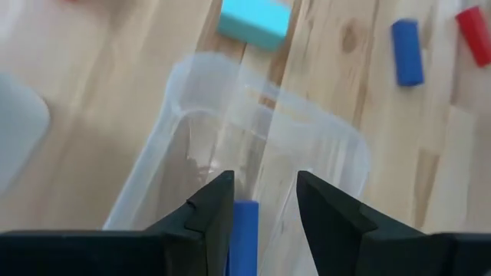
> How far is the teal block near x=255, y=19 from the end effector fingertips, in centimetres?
16.5
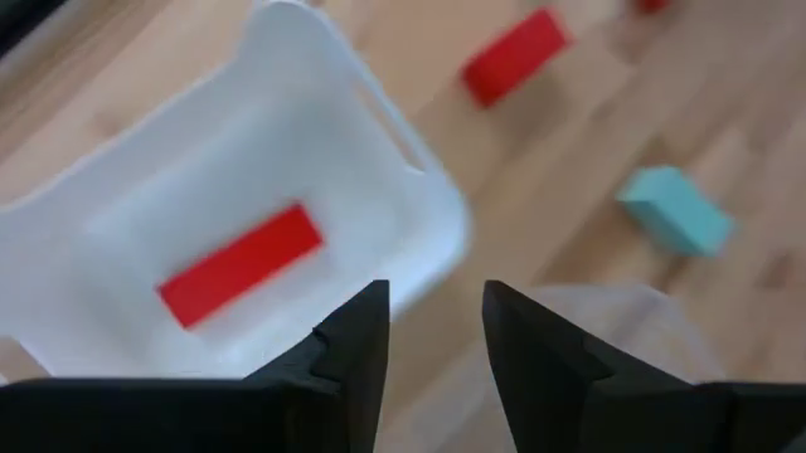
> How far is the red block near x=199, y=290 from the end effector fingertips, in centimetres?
18.2
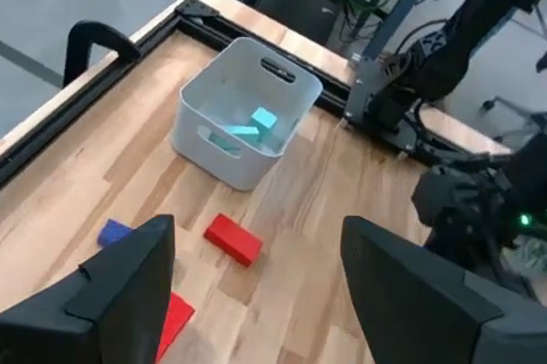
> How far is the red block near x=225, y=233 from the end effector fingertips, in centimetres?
36.4
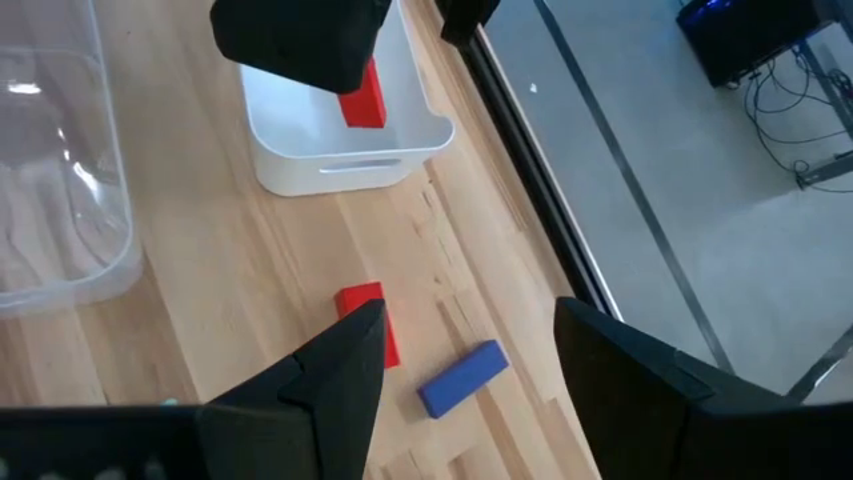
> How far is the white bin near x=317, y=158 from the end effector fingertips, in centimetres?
19.2
